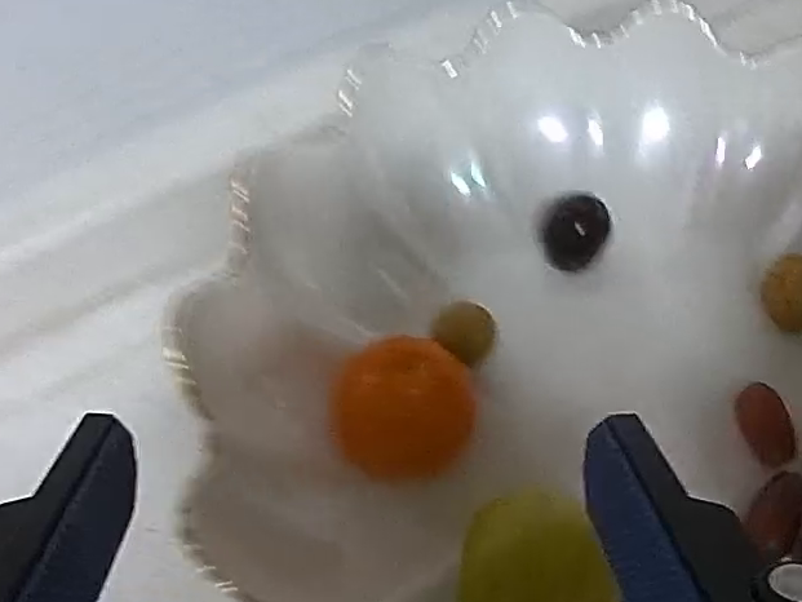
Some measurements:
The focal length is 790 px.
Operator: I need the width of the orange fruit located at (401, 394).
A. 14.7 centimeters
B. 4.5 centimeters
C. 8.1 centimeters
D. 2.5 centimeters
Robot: B
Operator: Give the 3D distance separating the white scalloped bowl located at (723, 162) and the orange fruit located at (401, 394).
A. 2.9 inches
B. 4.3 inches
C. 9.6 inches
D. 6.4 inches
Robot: D
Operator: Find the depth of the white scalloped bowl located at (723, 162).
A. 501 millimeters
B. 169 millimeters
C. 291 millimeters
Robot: C
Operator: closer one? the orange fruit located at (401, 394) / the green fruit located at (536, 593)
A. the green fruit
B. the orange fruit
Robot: A
